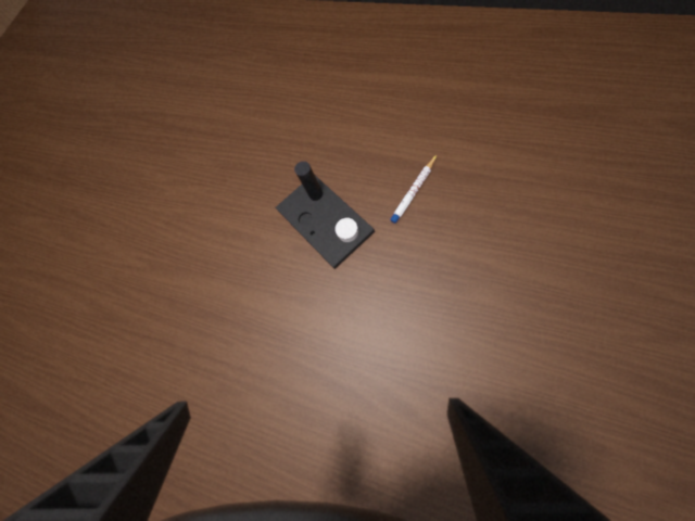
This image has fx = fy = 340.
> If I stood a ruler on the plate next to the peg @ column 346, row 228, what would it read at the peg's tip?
About 1.2 cm
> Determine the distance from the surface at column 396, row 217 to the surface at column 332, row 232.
About 7.5 cm
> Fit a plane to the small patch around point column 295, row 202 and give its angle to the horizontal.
About 0°
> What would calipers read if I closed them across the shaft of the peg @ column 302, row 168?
About 1.8 cm
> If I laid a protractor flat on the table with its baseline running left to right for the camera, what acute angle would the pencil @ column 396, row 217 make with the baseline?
About 56°
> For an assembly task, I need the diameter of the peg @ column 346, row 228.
About 2.3 cm
